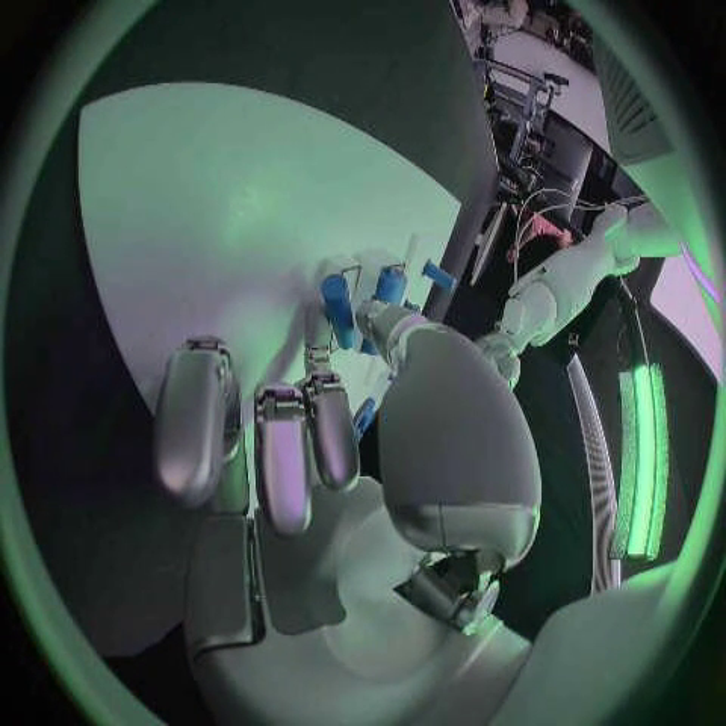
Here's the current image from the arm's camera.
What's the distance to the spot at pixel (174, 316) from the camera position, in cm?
Estimated at 6.2 cm.
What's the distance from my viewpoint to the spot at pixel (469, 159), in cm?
Close to 21.2 cm.
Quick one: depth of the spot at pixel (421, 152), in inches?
Maybe 5.2 in.
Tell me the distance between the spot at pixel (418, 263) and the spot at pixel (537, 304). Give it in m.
About 0.248 m.
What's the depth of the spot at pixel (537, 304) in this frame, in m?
Roughly 0.269 m.
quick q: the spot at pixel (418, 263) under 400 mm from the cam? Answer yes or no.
yes
